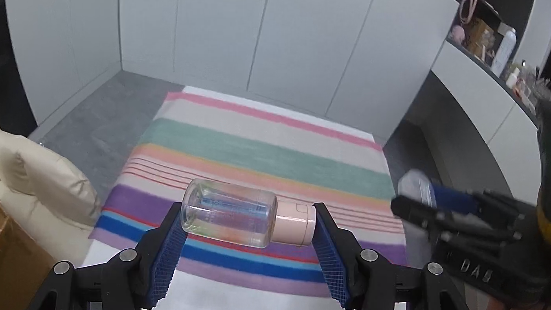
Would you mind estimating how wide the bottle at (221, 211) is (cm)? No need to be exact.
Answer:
around 3 cm
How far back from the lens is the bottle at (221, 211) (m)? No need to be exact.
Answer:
around 0.10 m
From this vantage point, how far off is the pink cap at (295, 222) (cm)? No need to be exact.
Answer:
around 10 cm
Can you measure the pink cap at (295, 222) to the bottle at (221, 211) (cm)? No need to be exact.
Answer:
around 3 cm
